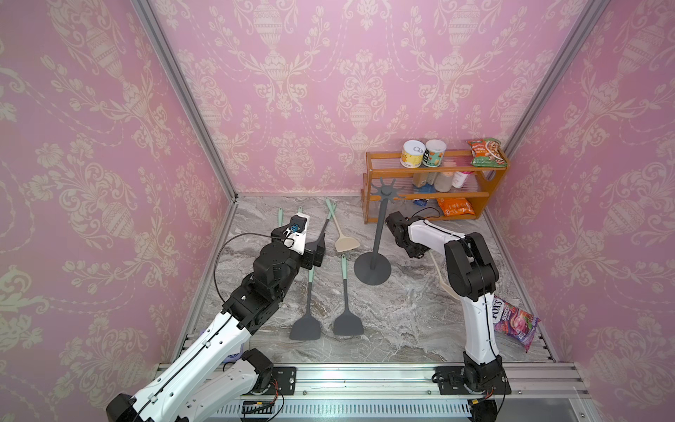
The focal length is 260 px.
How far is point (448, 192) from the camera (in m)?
1.026
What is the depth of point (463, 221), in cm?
111.8
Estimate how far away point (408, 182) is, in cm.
107.9
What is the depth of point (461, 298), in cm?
61.8
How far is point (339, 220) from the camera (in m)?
1.130
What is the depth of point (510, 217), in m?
1.079
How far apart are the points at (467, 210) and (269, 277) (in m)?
0.916
